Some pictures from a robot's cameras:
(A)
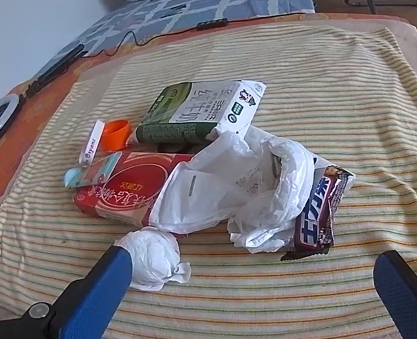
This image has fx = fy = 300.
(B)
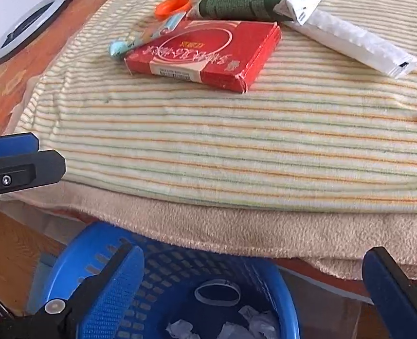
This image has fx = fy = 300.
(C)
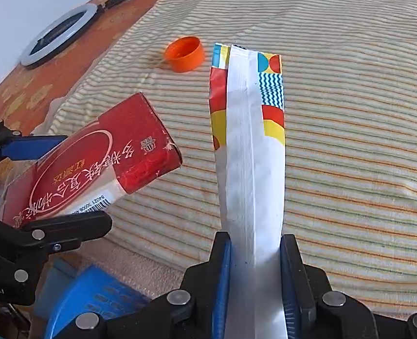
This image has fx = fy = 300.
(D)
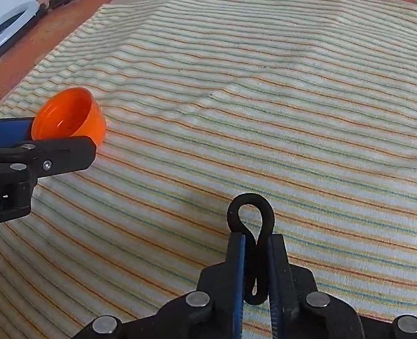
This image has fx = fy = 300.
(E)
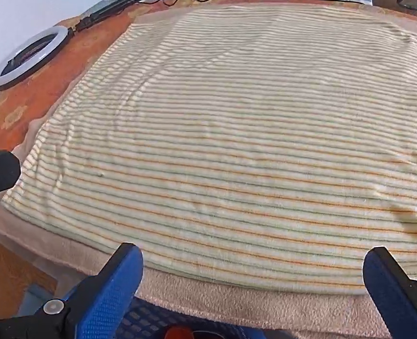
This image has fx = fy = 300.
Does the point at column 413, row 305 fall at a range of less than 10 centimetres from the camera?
Yes.

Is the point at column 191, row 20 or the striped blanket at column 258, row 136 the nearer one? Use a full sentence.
The nearer to the camera, of the point at column 191, row 20 and the striped blanket at column 258, row 136, is the striped blanket at column 258, row 136.

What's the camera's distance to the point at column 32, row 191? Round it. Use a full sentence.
Relative to the camera, the point at column 32, row 191 sits at a depth of 32 centimetres.

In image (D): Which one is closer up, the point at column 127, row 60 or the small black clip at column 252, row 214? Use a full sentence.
Of the two, the point at column 127, row 60 and the small black clip at column 252, row 214, the one nearest the camera is the small black clip at column 252, row 214.

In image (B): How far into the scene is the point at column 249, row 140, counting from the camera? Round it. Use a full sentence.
The camera is separated from the point at column 249, row 140 by 21 centimetres.

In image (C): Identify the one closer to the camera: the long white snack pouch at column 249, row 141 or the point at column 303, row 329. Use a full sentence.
Of the point at column 303, row 329 and the long white snack pouch at column 249, row 141, the one nearer the lens is the point at column 303, row 329.

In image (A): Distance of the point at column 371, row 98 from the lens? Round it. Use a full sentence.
The camera sees the point at column 371, row 98 at a depth of 30 centimetres.

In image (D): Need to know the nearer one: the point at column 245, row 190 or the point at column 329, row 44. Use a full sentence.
Weighing the point at column 245, row 190 against the point at column 329, row 44 for camera distance, the nearer is the point at column 245, row 190.

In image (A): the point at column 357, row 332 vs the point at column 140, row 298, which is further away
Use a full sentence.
Out of the point at column 357, row 332 and the point at column 140, row 298, the one further from the camera is the point at column 140, row 298.

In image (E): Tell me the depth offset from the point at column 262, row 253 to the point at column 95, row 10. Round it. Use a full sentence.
Along the depth axis, the point at column 95, row 10 lies beyond the point at column 262, row 253 by 71 centimetres.

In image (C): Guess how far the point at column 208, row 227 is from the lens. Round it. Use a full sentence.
The distance from the camera to the point at column 208, row 227 comes out to 22 centimetres.

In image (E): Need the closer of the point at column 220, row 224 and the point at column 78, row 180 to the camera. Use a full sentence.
Of the point at column 220, row 224 and the point at column 78, row 180, the one in front from the camera's view is the point at column 220, row 224.

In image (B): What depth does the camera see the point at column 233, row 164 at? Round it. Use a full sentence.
The estimated depth of the point at column 233, row 164 from the camera is 20 centimetres.

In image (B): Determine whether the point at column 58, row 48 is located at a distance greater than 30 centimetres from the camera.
Yes.

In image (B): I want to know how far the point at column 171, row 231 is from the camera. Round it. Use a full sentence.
The depth of the point at column 171, row 231 is 20 centimetres.

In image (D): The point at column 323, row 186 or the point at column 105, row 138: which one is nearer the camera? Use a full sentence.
Out of the point at column 323, row 186 and the point at column 105, row 138, closest to the camera is the point at column 323, row 186.

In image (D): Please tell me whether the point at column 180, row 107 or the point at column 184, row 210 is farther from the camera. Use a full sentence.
Comparing the point at column 180, row 107 with the point at column 184, row 210, the object at greater depth is the point at column 180, row 107.

